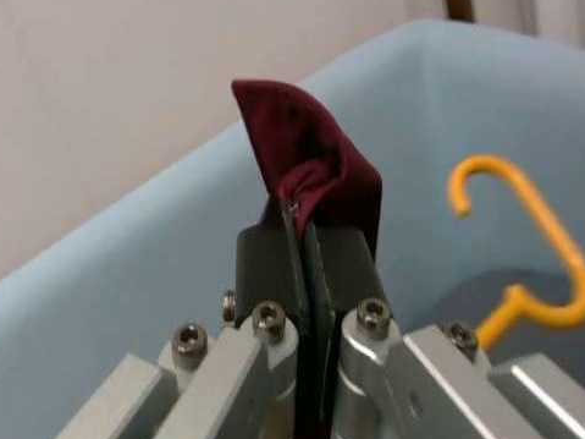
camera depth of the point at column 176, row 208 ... 54.4 centimetres
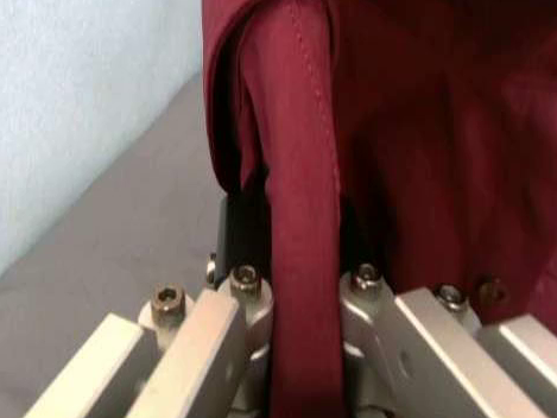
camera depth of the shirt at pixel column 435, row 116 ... 16.8 centimetres
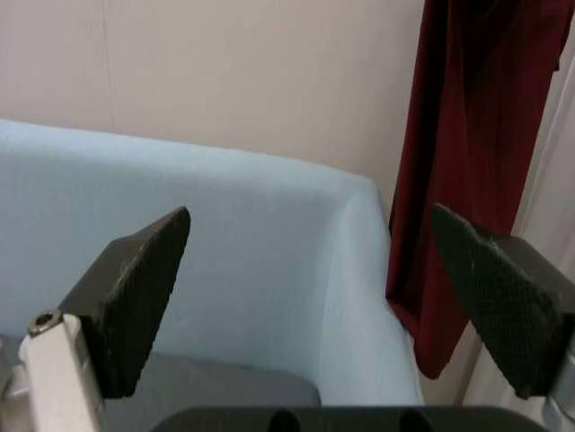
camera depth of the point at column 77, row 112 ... 73.9 centimetres
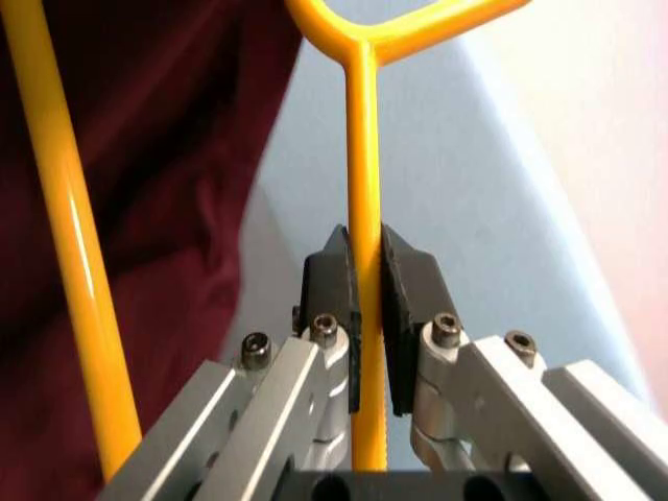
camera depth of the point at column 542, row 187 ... 44.0 centimetres
